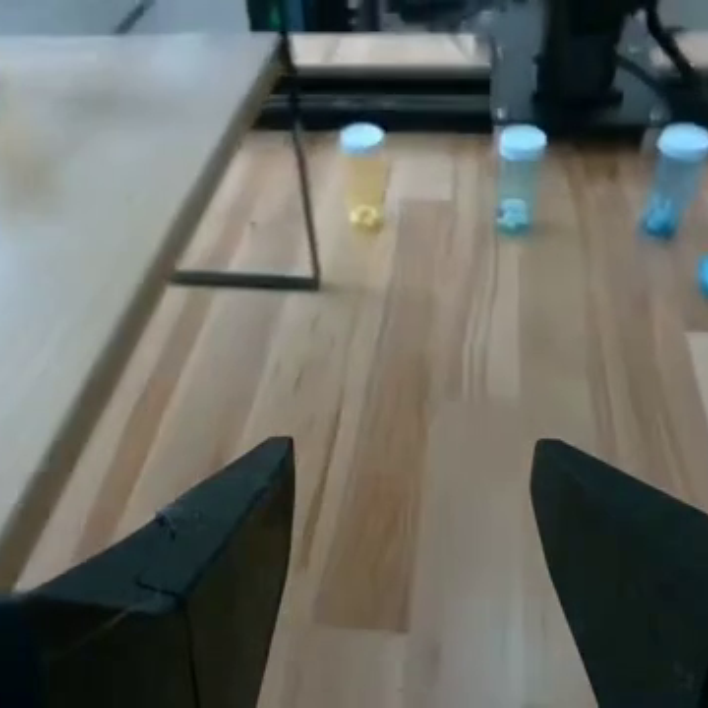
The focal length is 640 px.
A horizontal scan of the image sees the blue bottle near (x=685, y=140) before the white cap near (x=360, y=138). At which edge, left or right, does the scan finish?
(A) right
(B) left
B
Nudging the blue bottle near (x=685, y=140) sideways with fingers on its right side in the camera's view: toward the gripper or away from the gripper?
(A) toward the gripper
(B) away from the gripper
A
